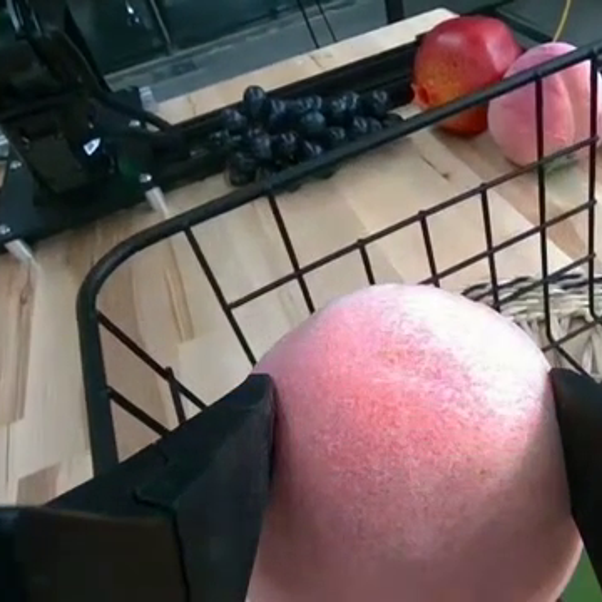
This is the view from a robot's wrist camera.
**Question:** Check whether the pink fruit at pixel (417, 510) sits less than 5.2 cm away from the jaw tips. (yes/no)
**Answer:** Yes

